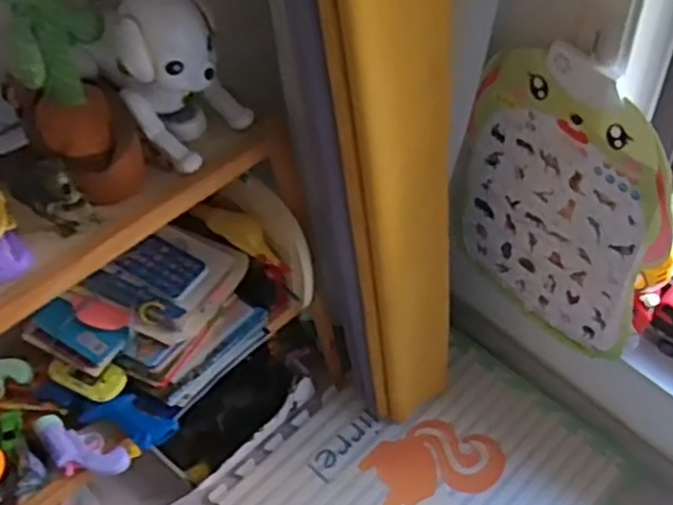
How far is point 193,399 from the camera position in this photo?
1.121 m

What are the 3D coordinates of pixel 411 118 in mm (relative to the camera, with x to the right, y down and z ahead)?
(97, -154, 889)

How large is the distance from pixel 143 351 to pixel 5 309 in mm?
255

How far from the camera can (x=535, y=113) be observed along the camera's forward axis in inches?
38.38

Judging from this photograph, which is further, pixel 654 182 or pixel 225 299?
pixel 225 299

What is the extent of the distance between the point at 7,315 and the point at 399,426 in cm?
73.3

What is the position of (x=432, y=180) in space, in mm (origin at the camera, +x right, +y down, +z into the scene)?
(137, -93, 993)

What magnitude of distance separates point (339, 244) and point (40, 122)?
38.0 centimetres

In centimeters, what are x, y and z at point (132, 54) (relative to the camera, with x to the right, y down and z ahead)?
(-20.3, -20.0, 86.7)

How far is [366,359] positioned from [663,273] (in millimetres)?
523

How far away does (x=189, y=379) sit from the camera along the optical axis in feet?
3.707

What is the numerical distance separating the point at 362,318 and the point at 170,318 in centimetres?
28.1

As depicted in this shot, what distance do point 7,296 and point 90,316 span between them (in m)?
0.241

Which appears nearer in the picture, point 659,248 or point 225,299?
point 659,248

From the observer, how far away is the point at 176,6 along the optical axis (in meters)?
0.880

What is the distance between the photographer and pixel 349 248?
1.039m

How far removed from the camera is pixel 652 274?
3.286 feet

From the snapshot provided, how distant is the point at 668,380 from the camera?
1.071 meters

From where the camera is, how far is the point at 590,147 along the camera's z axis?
0.914m

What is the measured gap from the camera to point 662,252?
2.995 ft
